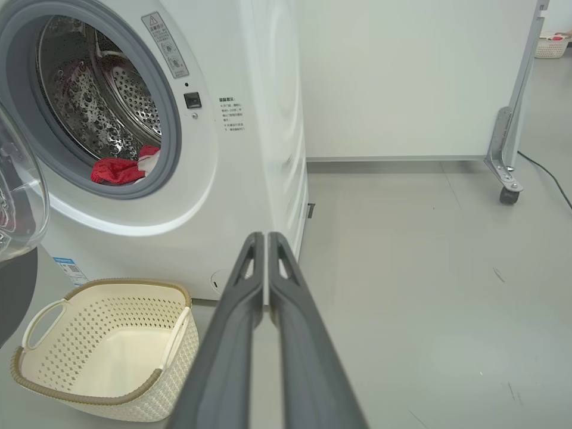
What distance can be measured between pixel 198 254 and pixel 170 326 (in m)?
0.175

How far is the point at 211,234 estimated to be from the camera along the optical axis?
1.476ft

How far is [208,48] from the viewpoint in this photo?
0.323 metres

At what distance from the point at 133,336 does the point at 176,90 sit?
455mm

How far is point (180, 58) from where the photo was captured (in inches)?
13.33

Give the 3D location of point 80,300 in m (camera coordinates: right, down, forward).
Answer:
(-0.355, 0.147, 0.459)

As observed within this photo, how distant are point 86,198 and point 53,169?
72mm

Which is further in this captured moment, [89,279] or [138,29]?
[89,279]

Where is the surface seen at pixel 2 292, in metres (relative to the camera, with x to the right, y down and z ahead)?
(-0.352, 0.095, 0.315)

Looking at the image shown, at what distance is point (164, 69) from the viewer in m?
0.348

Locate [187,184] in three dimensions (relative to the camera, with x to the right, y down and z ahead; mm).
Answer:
(-142, -43, 413)

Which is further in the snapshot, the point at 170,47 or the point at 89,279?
the point at 89,279

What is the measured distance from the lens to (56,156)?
0.465 meters

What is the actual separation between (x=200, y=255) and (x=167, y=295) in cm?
9.4

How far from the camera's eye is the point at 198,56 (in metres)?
0.327

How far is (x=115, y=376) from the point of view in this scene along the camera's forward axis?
48.2 centimetres

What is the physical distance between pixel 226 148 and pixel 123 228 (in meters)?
0.261

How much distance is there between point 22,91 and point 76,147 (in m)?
0.106

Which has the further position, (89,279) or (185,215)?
(89,279)

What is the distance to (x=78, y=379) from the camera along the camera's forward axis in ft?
1.381

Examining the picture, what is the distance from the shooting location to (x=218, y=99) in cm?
34.6
